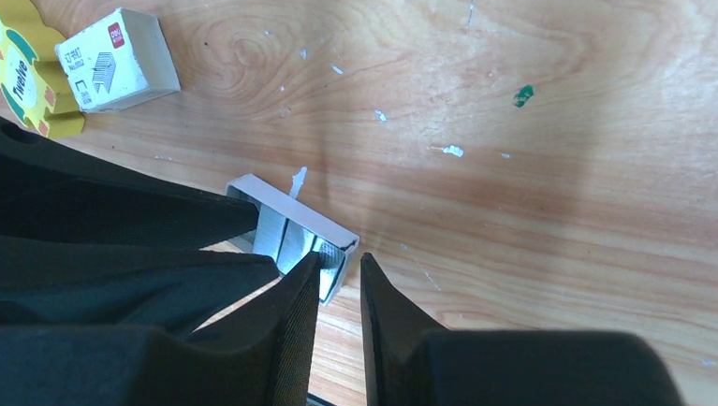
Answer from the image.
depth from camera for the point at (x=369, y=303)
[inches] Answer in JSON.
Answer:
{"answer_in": 3.8}
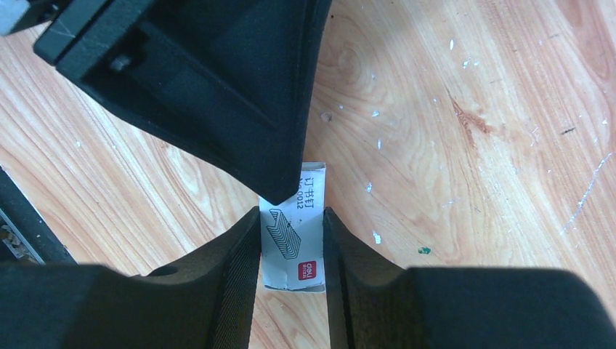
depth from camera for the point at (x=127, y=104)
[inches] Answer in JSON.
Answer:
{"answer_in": 3.1}
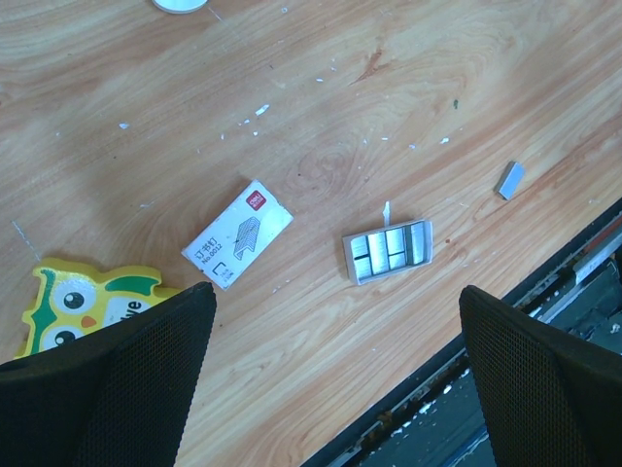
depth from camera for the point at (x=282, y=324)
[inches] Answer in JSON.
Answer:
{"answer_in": 10.3}
